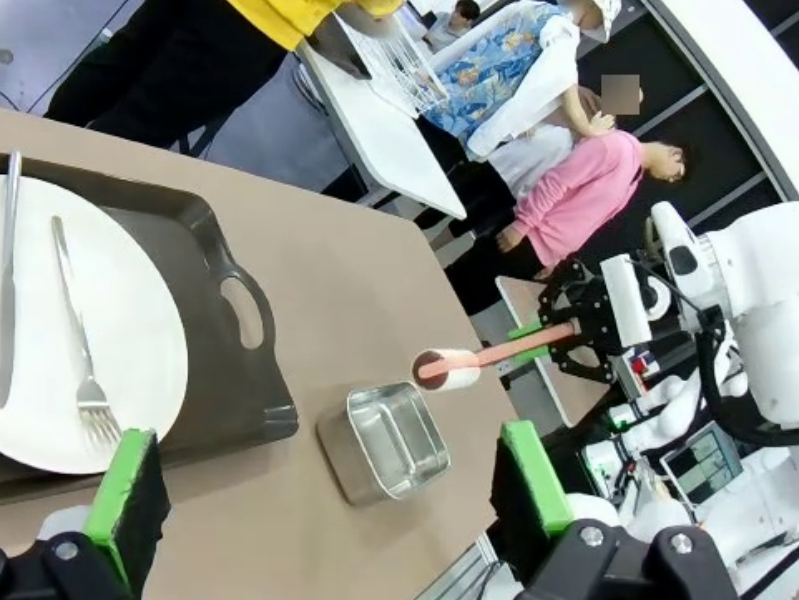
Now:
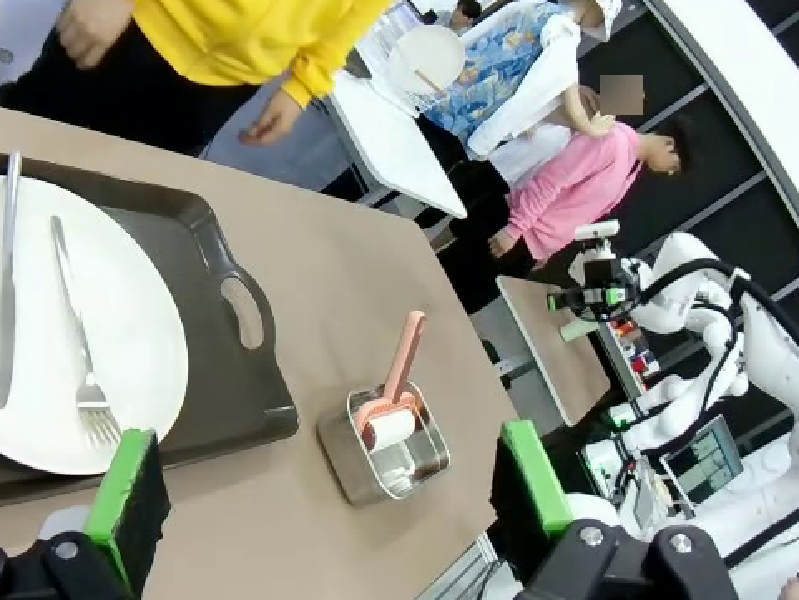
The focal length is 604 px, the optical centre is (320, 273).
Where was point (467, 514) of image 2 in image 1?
[467, 514]
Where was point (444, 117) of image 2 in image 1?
[443, 118]
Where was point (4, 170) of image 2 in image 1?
[4, 170]
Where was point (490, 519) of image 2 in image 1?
[490, 519]
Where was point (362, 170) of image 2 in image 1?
[362, 171]
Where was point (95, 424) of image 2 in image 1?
[95, 424]
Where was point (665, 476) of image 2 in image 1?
[665, 476]
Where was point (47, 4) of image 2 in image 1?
[47, 5]
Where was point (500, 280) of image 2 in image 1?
[500, 280]
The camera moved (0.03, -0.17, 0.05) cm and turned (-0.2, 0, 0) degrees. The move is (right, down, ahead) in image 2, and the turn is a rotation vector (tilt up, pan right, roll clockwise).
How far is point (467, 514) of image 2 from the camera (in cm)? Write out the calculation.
Match in image 1: (467, 514)
Lens distortion: too large to triangulate
Depth by eye ≈ 79.0 cm
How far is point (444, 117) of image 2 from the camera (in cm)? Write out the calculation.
Match in image 1: (443, 118)
Lens distortion: small
Corrected for the turn = (443, 118) rotated by (0.2, 0, 0) degrees = (443, 116)
Shift in x = 443 − 444 = -1 px, too small to triangulate
Depth by eye ≈ 214.7 cm
